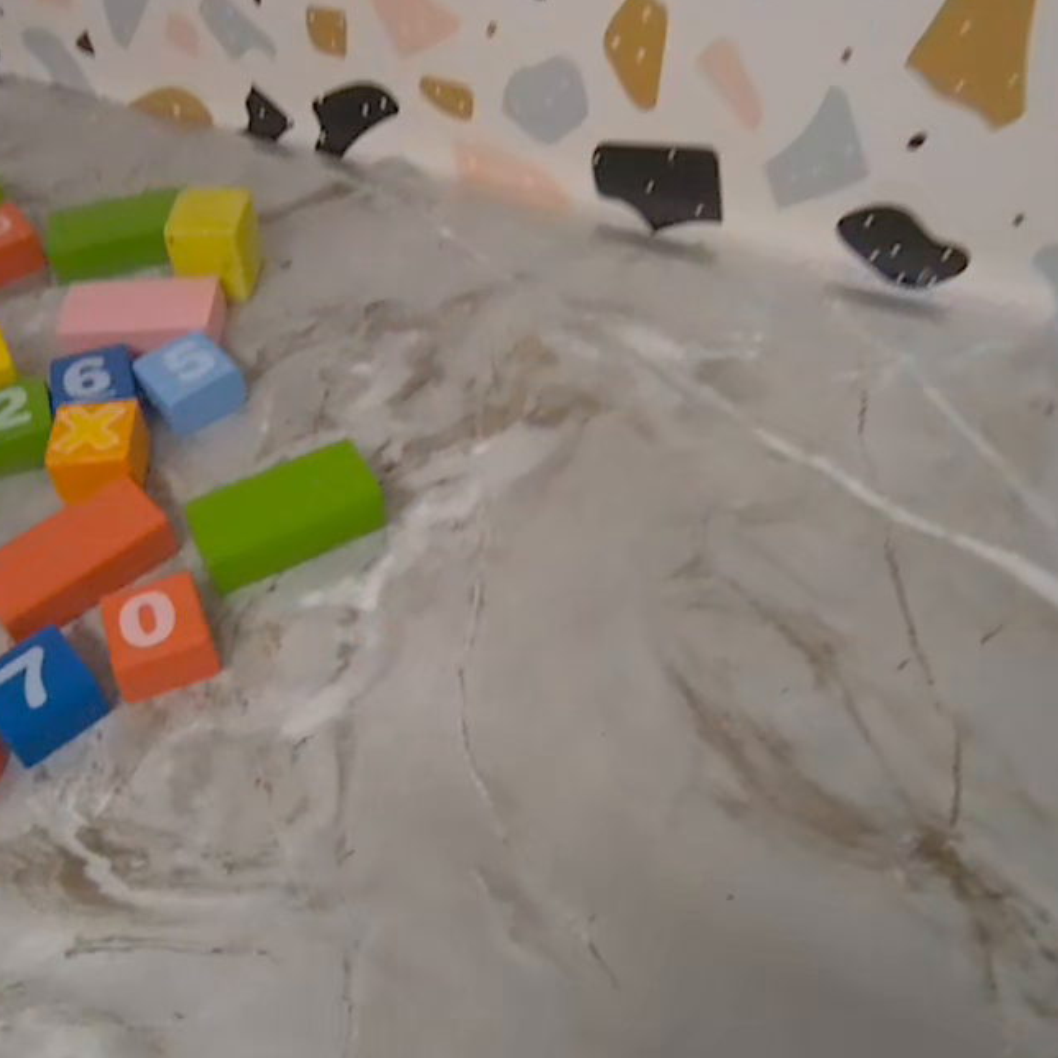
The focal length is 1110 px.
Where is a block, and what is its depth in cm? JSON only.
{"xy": [303, 508], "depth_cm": 35.1}
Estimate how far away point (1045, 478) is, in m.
0.35
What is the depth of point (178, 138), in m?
0.52
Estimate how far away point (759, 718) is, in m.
0.31
